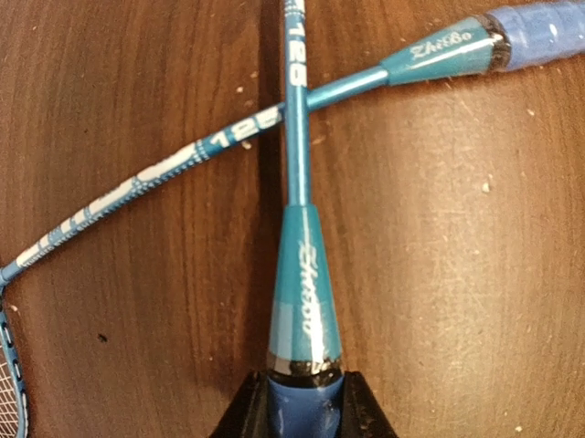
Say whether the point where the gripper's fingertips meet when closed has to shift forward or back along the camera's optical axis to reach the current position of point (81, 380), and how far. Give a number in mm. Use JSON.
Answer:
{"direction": "forward", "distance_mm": 18}

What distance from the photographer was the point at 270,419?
7.6 centimetres

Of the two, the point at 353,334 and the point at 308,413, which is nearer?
the point at 308,413

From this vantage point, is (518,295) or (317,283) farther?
(518,295)

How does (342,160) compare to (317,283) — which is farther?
(342,160)

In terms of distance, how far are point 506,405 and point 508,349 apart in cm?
3.1

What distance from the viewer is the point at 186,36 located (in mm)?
104

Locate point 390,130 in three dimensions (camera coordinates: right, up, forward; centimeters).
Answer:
(3.2, 3.5, 10.3)

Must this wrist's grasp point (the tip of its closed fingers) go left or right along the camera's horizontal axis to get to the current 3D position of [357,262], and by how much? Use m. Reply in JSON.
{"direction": "right", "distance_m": 0.019}

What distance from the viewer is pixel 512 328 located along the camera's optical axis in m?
0.10

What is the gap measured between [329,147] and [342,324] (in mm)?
63

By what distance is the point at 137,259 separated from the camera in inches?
4.23

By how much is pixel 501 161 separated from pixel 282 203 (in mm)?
87

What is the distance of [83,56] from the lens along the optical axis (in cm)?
10.6

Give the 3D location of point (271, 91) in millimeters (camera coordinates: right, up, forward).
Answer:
(-10, 49, 104)

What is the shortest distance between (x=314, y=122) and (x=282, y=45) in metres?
0.04

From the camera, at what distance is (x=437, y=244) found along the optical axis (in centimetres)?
10.3

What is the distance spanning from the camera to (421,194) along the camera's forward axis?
103mm

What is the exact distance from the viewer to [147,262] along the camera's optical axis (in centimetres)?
10.7

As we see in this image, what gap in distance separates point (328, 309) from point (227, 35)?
108 millimetres

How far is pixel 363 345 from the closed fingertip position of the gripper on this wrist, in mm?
27

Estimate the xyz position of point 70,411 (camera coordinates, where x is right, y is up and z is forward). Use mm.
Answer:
(-122, -98, 112)

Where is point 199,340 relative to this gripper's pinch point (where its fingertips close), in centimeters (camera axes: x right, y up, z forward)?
(-3.9, 1.0, 1.5)

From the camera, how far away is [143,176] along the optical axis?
9.4 centimetres

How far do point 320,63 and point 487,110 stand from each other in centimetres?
6.9
